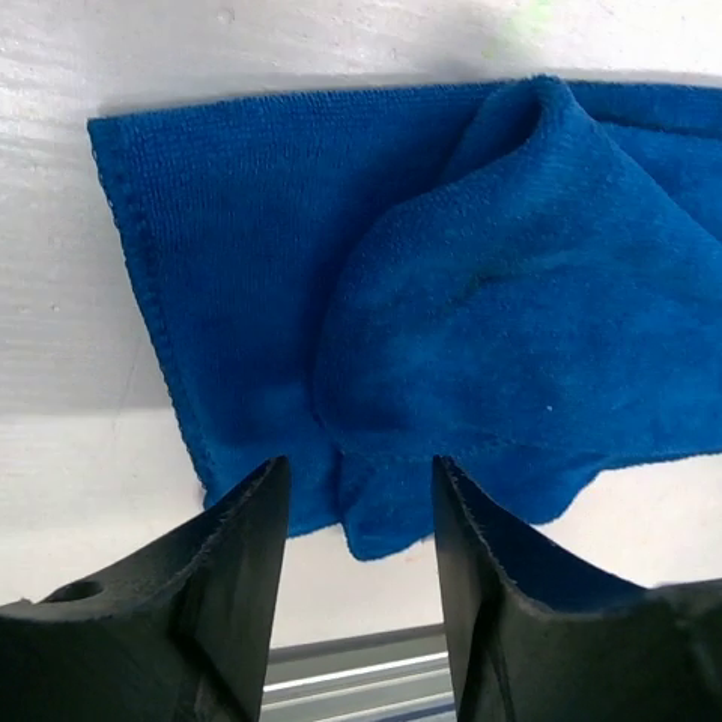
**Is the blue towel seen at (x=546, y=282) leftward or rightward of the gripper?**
For the blue towel seen at (x=546, y=282), it's right.

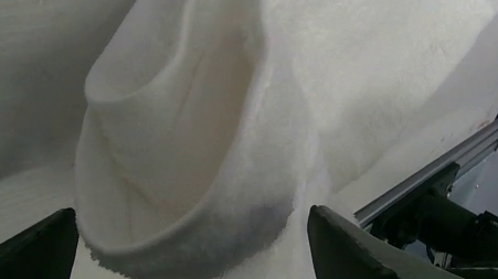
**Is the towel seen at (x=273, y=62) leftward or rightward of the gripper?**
For the towel seen at (x=273, y=62), it's right.

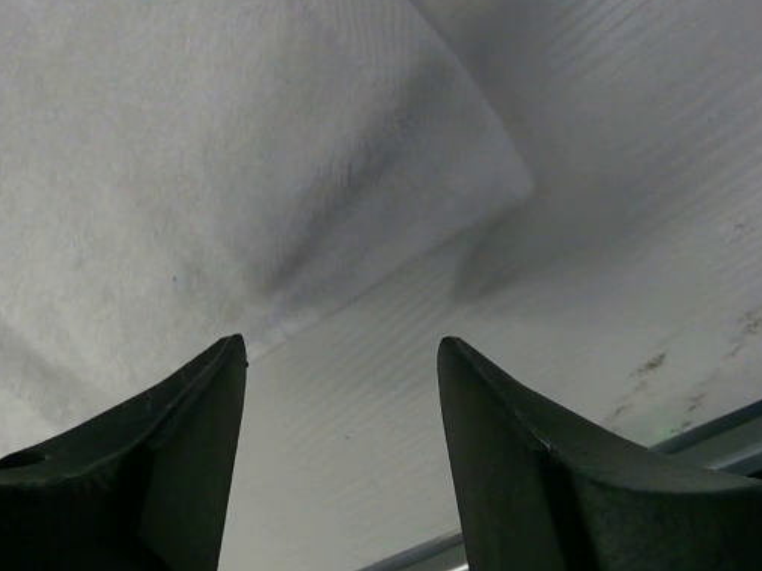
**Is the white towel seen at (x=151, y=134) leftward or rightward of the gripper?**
For the white towel seen at (x=151, y=134), it's left.

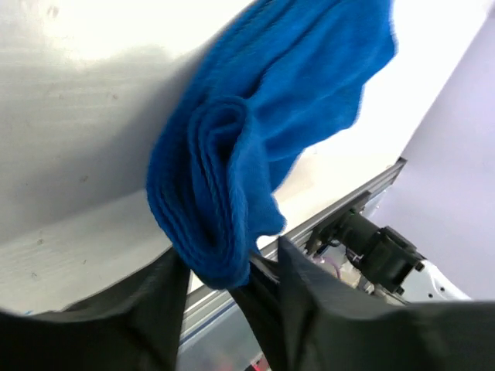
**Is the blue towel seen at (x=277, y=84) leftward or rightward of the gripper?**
For the blue towel seen at (x=277, y=84), it's right.

